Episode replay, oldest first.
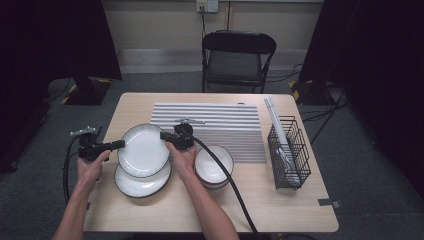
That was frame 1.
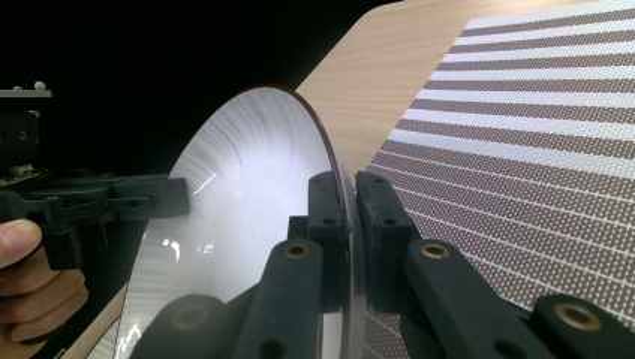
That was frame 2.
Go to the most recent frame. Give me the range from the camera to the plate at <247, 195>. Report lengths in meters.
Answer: approximately 0.182 m
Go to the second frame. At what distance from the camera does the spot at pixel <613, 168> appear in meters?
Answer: approximately 0.153 m
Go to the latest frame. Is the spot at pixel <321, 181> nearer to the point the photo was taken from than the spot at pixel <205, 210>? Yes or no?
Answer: yes
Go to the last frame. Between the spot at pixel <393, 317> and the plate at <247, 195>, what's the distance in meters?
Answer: approximately 0.099 m
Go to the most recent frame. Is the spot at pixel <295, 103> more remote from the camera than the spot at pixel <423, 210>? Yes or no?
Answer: no
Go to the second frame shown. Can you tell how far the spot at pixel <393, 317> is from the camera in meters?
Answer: approximately 0.160 m
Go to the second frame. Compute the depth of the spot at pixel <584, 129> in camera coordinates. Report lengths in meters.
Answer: approximately 0.172 m
